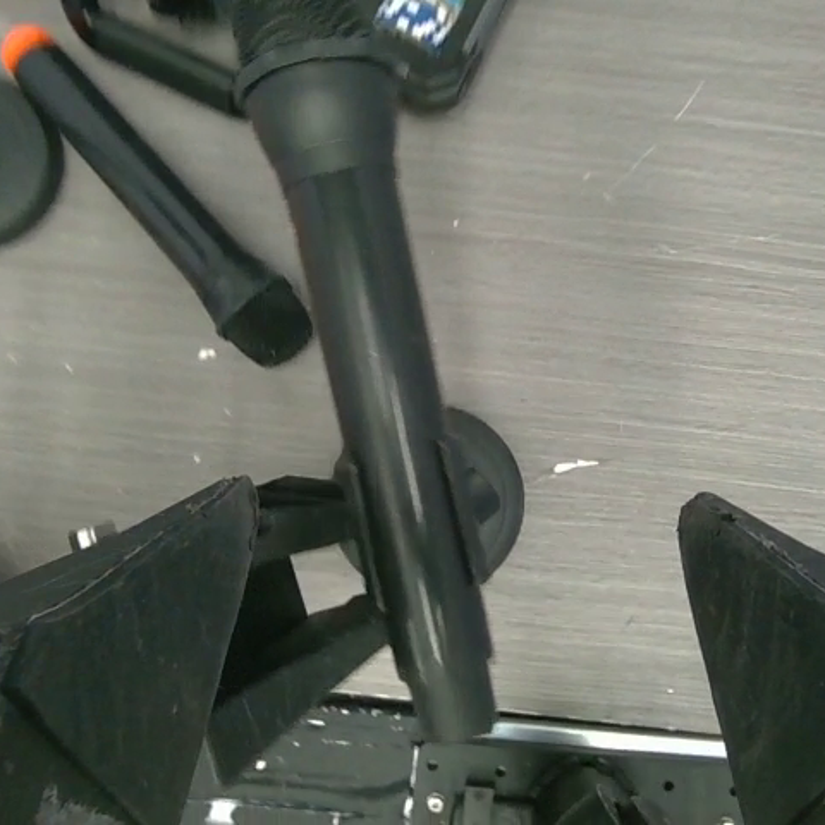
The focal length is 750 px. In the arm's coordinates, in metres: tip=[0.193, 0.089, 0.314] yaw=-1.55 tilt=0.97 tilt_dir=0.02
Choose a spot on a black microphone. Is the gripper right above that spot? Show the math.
Black microphone: pixel (318, 81)
Going straight down, the gripper lands at: (468, 492)
Error right in the picture ≈ -0.042 m
Error up in the picture ≈ 0.114 m
Picture right, in the arm's axes = (cos(yaw), sin(yaw)) = (cos(-1.55), sin(-1.55)) = (0.021, -1.000)
Picture up, in the arm's axes = (-sin(yaw), cos(yaw)) = (1.000, 0.021)
Move = error right × picture right + error up × picture up = -0.042 × (0.021, -1.000) + 0.114 × (1.000, 0.021) = (0.113, 0.044) m
Target = tip + move = (0.193, 0.089) + (0.113, 0.044) = (0.306, 0.133) m
Length of the move = √(0.113² + 0.044²) = 0.121 m
Lined up (within 0.02 m)? 0.121 ≥ 0.02, so no
